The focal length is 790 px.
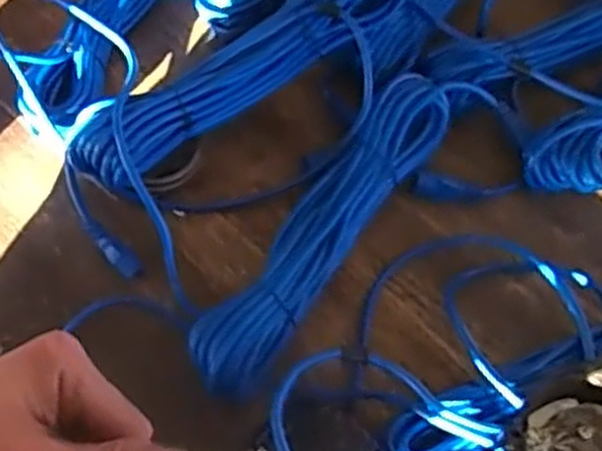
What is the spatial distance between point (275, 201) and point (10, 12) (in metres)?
0.372

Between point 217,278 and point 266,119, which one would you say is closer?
point 217,278

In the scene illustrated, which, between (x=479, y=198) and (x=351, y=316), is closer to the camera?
(x=351, y=316)

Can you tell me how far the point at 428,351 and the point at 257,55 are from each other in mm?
305

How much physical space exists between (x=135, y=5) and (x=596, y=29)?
0.472 metres

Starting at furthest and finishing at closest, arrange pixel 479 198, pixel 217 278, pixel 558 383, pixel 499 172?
pixel 499 172
pixel 479 198
pixel 217 278
pixel 558 383

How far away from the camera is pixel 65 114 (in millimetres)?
703

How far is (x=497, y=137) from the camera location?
0.869 metres

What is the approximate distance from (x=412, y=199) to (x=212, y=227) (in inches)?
7.65

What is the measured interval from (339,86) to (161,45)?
19.0cm

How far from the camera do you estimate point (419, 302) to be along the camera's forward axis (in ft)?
2.340

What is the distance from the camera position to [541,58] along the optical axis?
2.817 feet

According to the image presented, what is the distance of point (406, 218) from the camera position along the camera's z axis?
764 mm

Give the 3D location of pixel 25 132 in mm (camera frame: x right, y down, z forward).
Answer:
(-270, -92, 743)

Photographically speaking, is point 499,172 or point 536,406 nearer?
point 536,406

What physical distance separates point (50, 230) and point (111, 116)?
4.86 inches

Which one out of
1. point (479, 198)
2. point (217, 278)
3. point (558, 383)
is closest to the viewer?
point (558, 383)

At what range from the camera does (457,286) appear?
712 millimetres

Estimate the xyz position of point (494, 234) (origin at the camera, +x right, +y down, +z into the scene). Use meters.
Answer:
(0.172, 0.009, 0.761)

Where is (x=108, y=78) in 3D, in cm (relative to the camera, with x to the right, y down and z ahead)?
(-19.5, -14.9, 77.9)

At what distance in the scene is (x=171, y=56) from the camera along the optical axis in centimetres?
81.5

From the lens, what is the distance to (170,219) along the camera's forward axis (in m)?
0.721

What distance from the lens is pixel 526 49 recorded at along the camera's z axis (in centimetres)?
84.4
